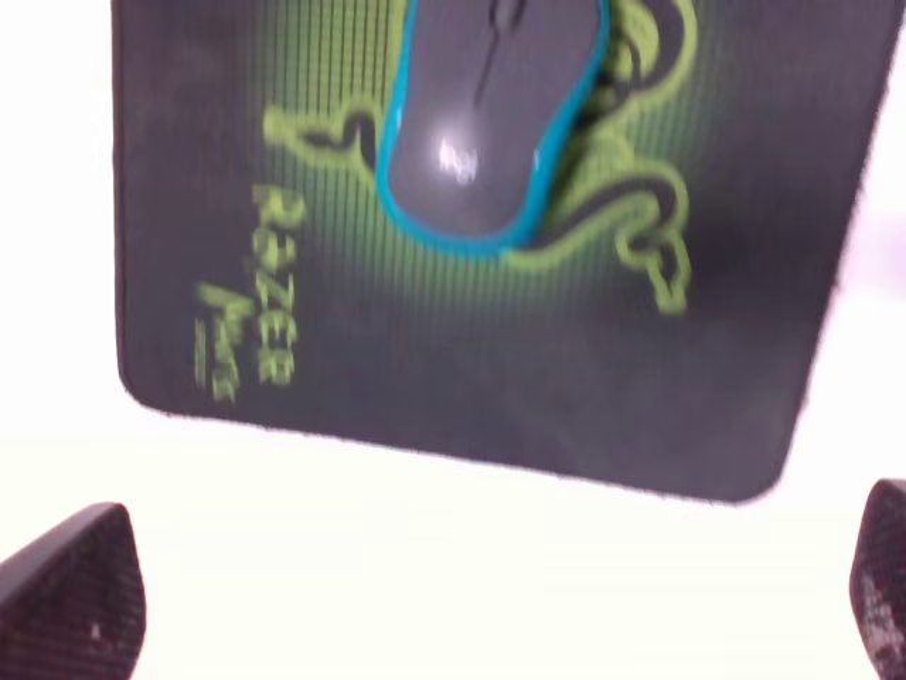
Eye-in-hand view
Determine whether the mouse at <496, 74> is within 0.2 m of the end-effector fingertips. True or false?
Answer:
true
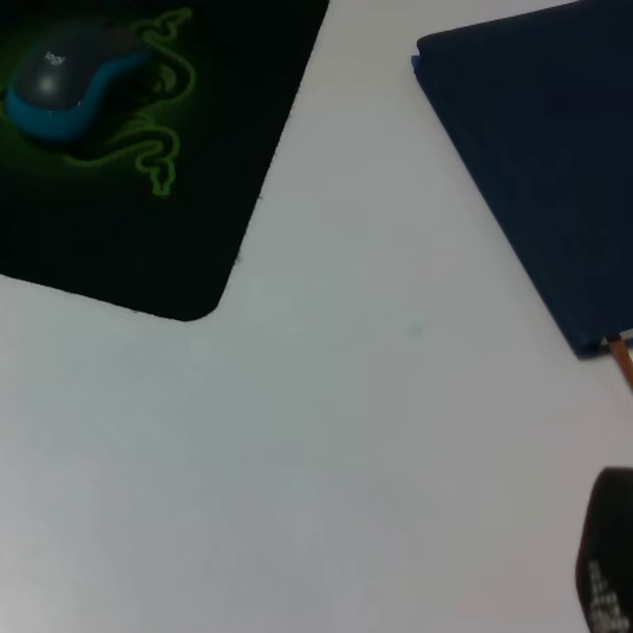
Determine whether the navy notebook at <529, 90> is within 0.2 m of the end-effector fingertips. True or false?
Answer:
false
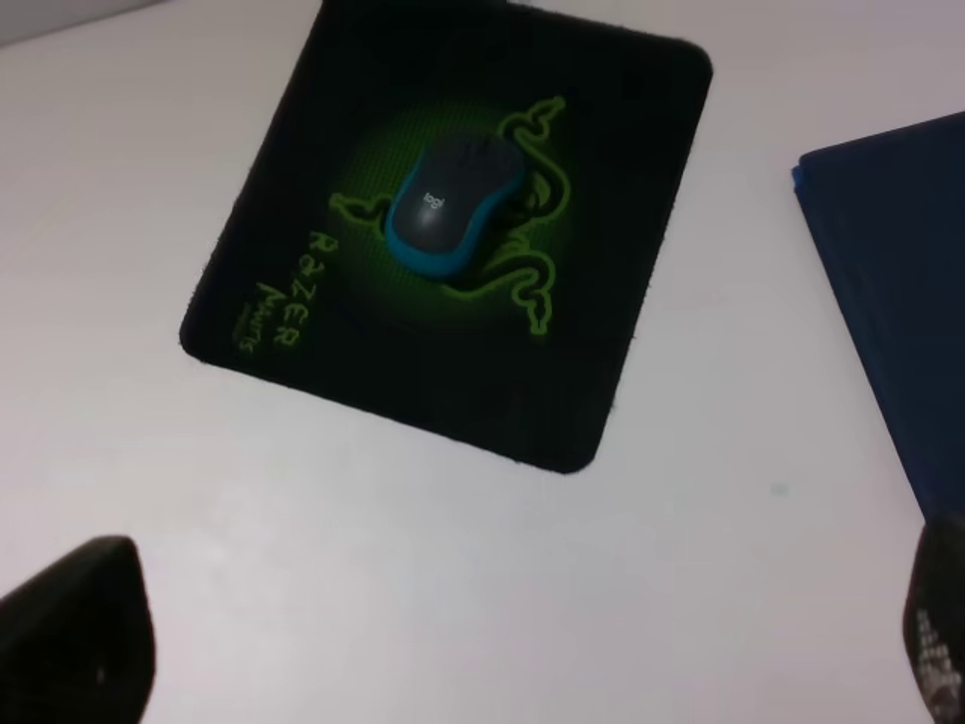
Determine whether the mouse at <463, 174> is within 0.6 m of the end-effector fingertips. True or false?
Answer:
true
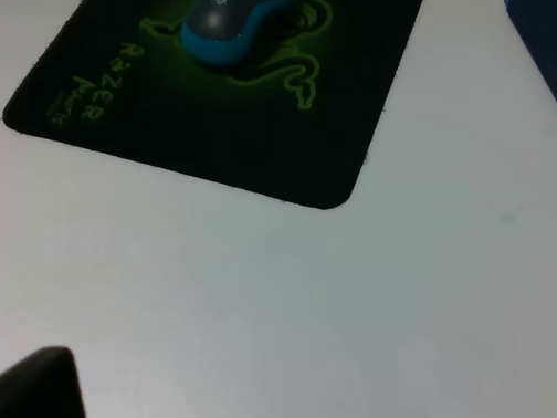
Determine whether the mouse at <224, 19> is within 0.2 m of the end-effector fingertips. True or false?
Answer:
false
